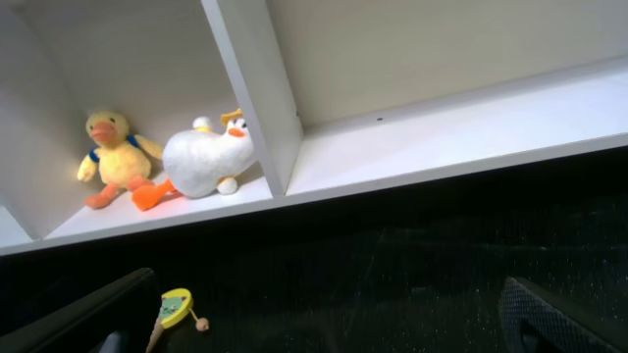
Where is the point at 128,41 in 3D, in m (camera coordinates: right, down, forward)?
(-0.242, -0.181, 0.418)

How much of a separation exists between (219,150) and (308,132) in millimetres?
169

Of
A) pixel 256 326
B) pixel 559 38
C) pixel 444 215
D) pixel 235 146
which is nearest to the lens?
pixel 256 326

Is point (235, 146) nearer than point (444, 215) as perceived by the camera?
Yes

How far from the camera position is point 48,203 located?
40.0 centimetres

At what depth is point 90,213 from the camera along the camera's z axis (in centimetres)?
41.4

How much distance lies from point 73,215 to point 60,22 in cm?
25.1

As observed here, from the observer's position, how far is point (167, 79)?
1.440ft

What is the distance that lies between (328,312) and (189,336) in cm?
13.8

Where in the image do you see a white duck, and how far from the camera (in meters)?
[201, 162], 0.339 meters

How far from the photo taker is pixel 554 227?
309 mm

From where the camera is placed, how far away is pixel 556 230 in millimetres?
306

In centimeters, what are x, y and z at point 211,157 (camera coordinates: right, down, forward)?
(-10.7, -2.3, 33.9)

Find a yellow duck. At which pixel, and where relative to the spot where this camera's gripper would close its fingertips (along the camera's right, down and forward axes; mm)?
(116, 158), offset (-265, -59, 332)

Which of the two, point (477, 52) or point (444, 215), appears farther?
point (477, 52)

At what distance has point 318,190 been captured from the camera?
1.038 feet

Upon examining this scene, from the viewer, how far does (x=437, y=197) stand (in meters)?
0.400

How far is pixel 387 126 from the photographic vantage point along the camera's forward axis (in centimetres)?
41.9

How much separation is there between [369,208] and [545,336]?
0.352m

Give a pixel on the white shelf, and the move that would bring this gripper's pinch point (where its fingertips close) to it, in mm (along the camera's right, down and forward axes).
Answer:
(442, 128), offset (148, -88, 267)
